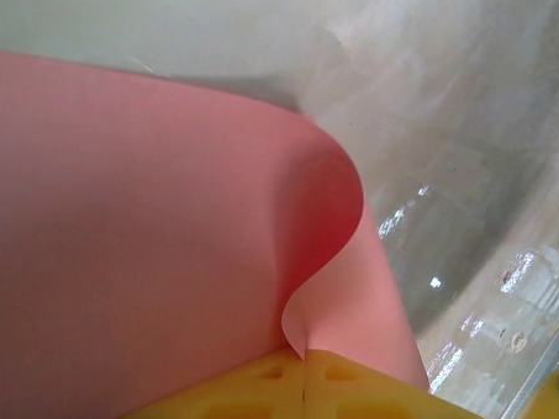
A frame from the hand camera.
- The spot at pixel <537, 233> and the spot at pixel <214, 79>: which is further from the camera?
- the spot at pixel <537, 233>
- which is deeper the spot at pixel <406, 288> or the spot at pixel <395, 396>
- the spot at pixel <406, 288>
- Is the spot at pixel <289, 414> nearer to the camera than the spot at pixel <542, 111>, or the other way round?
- the spot at pixel <289, 414>
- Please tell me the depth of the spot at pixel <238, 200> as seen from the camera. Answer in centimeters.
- 6.4 cm
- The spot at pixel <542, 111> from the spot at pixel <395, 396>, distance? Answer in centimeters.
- 10.7 cm
